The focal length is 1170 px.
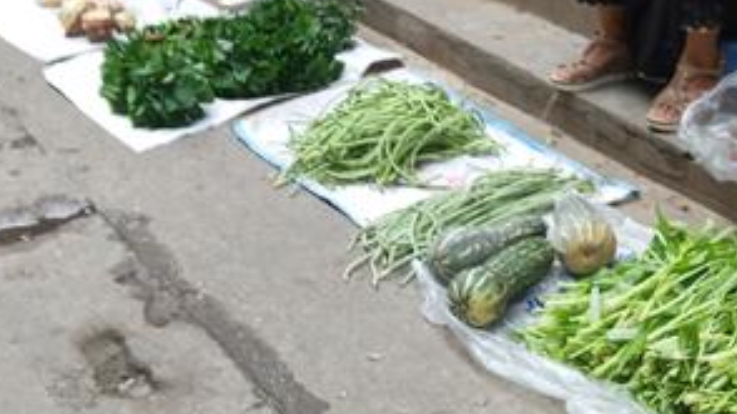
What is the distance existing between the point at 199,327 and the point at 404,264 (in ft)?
1.97

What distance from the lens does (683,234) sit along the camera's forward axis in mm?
2965

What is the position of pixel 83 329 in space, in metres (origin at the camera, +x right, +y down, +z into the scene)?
(-0.76, 0.33, 3.19)

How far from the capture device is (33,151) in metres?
4.22

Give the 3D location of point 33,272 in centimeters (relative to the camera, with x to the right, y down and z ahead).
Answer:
(-97, 19, 347)

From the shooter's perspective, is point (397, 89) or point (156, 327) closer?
point (156, 327)

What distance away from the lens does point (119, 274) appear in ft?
11.3

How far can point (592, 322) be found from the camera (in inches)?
111

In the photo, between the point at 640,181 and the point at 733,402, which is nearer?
the point at 733,402

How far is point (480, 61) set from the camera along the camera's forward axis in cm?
438

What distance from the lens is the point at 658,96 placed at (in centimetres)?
375

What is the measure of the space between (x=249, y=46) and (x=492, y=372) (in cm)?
197

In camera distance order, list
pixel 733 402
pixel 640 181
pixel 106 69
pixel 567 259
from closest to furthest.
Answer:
pixel 733 402 < pixel 567 259 < pixel 640 181 < pixel 106 69

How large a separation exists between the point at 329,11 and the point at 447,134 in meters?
1.07

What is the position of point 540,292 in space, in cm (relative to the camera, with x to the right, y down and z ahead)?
(45, 22, 311)

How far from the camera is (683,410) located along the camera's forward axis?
8.46ft

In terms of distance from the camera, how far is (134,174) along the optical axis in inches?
158

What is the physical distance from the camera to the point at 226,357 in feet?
10.0

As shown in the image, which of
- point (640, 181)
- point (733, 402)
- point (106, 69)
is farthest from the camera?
point (106, 69)

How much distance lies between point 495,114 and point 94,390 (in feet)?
6.15

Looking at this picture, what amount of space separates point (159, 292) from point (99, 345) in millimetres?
280

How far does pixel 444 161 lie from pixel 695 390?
149 cm
